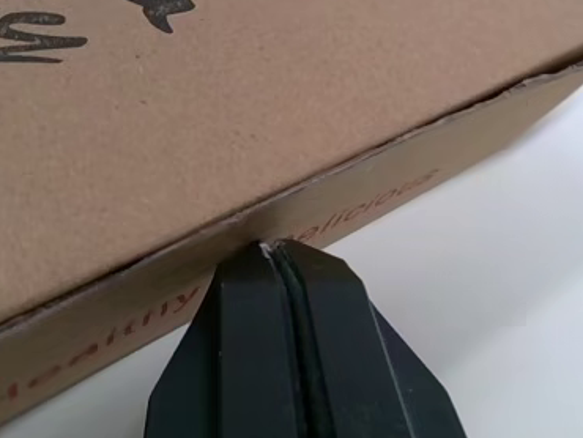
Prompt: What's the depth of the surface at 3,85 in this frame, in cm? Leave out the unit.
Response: 7.3

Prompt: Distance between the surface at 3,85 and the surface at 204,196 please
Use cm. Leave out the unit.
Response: 2.9

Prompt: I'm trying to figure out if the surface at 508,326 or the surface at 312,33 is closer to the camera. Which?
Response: surface at 312,33

